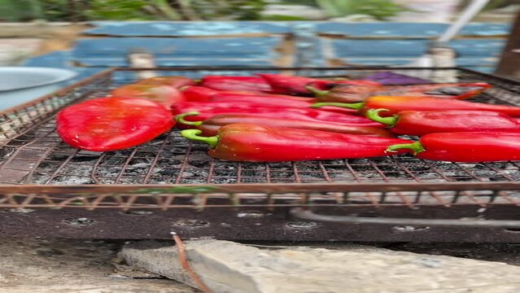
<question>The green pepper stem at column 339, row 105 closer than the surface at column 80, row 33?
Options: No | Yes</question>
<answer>Yes</answer>
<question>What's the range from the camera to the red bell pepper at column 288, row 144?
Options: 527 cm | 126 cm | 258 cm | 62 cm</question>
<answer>62 cm</answer>
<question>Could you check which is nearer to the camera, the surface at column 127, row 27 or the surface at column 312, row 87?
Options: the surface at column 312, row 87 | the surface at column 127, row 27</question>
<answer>the surface at column 312, row 87</answer>
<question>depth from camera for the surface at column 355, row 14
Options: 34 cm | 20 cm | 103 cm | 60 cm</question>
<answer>103 cm</answer>
